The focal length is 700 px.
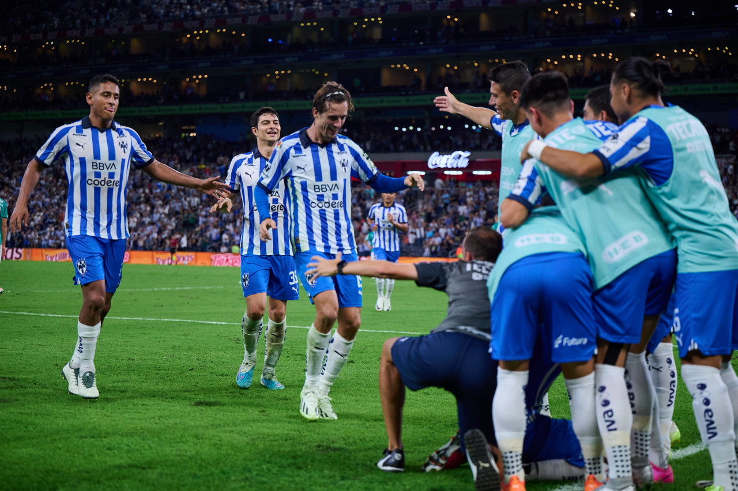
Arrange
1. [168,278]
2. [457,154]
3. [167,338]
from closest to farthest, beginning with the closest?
[167,338]
[168,278]
[457,154]

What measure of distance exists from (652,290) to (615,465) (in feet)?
3.16

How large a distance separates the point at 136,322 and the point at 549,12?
135 feet

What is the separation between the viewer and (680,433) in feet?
17.1

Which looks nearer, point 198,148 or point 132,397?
point 132,397

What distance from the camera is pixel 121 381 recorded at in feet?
23.0

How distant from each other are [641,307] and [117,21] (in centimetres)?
6341

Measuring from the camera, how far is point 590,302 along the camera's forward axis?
3582 millimetres

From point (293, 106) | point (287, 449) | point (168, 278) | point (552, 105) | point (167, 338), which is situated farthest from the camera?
point (293, 106)

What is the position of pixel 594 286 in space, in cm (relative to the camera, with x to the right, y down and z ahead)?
(118, 22, 367)

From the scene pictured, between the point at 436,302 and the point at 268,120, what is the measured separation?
9911mm

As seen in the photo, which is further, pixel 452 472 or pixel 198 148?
pixel 198 148

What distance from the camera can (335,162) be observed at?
603cm

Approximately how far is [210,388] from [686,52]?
44.3 meters

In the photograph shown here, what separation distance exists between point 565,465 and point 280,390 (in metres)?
3.42

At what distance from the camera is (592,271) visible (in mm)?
3684

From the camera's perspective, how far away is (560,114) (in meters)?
3.85

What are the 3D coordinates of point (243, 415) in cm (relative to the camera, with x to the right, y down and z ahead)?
(-101, 137, 566)

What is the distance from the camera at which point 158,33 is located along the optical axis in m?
57.0

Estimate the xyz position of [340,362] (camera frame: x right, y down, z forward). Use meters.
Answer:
(-0.24, 0.97, 5.80)

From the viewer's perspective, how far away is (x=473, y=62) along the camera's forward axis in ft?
161

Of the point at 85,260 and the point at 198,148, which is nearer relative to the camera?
the point at 85,260

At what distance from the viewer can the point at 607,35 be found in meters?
41.7
